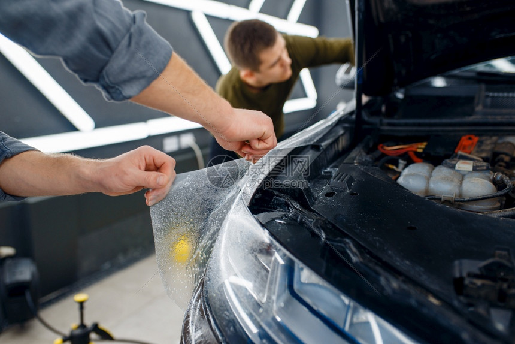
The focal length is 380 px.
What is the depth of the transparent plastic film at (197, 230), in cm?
83.5
